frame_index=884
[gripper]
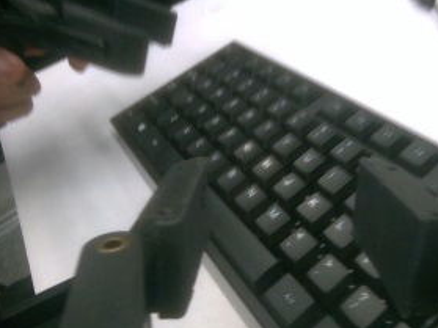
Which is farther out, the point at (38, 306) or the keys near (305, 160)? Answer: Of the pair the point at (38, 306) and the keys near (305, 160), the one farther out is the keys near (305, 160).
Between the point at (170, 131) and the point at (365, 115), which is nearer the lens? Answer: Between the point at (365, 115) and the point at (170, 131), the one more in the foreground is the point at (365, 115).
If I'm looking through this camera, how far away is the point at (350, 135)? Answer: Measured from the camera, the point at (350, 135) is 19.2 cm away.
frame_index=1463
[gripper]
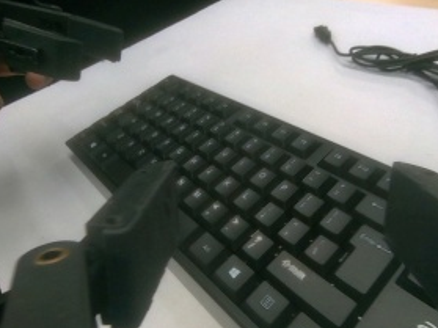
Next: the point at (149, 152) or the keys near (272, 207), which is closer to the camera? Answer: Between the keys near (272, 207) and the point at (149, 152), the nearer to the camera turns out to be the keys near (272, 207).
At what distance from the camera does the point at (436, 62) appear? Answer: From the lens, the point at (436, 62) is about 28.5 cm away.
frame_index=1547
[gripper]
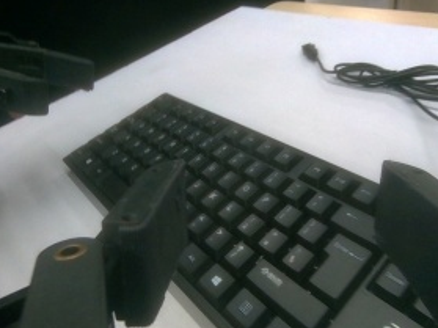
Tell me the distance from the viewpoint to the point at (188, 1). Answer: The distance from the camera to the point at (188, 1) is 81.7 cm.
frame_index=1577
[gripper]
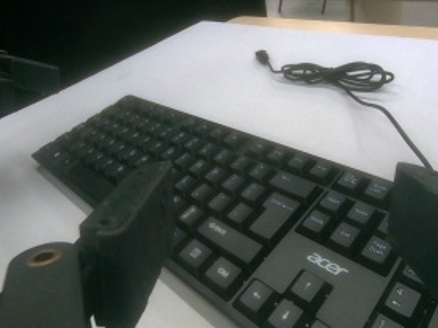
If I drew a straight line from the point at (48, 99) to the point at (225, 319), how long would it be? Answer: The distance separating the point at (48, 99) and the point at (225, 319) is roughly 46.4 cm.
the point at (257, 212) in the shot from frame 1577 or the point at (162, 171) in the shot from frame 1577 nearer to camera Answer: Of the point at (257, 212) in the shot from frame 1577 and the point at (162, 171) in the shot from frame 1577, the shallower in depth is the point at (162, 171) in the shot from frame 1577.
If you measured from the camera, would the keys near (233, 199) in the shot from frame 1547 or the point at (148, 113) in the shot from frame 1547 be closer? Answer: In the comparison between the keys near (233, 199) in the shot from frame 1547 and the point at (148, 113) in the shot from frame 1547, the closer to the camera is the keys near (233, 199) in the shot from frame 1547.
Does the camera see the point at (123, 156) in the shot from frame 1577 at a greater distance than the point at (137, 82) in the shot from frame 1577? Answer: No
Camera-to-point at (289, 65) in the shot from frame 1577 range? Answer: The depth of the point at (289, 65) in the shot from frame 1577 is 40.3 cm.
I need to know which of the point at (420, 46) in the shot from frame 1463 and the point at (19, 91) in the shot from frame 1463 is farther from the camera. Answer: As for the point at (420, 46) in the shot from frame 1463 and the point at (19, 91) in the shot from frame 1463, the farther away is the point at (19, 91) in the shot from frame 1463.
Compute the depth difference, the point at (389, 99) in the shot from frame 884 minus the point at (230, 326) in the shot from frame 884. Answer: The range offset of the point at (389, 99) in the shot from frame 884 beyond the point at (230, 326) in the shot from frame 884 is 6.6 cm.
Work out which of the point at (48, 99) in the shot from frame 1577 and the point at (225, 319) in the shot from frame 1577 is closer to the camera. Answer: Comparing how far the point at (48, 99) in the shot from frame 1577 and the point at (225, 319) in the shot from frame 1577 are from the camera, the nearer is the point at (225, 319) in the shot from frame 1577.
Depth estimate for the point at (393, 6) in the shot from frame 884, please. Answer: The point at (393, 6) in the shot from frame 884 appears at a camera distance of 30.5 cm.
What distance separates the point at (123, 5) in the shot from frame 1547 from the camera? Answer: From the lens, the point at (123, 5) in the shot from frame 1547 is about 71.3 cm away.
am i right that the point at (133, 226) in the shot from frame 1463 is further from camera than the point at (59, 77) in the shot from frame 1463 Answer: No
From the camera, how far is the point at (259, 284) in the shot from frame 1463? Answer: From where the picture was taken, the point at (259, 284) in the shot from frame 1463 is about 17.2 cm away.
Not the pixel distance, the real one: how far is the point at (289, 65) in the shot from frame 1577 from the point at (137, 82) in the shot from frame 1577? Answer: The segment joining the point at (289, 65) in the shot from frame 1577 and the point at (137, 82) in the shot from frame 1577 has a length of 22.4 cm.
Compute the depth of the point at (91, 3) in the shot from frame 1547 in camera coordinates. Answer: The point at (91, 3) in the shot from frame 1547 is at a depth of 67.6 cm.
